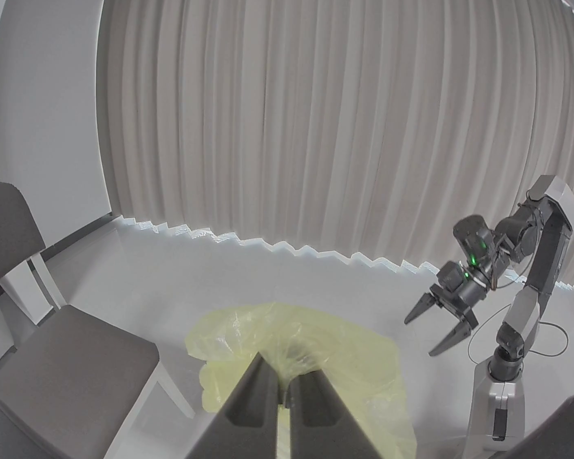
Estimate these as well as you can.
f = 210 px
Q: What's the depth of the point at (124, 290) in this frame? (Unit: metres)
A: About 1.018 m.
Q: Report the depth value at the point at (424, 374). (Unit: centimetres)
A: About 72.7 cm.
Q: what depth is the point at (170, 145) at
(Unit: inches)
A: About 55.2 in.
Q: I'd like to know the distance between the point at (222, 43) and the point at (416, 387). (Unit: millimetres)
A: About 2128 mm.
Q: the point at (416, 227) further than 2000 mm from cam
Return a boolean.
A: False
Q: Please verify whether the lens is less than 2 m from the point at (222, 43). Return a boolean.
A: True
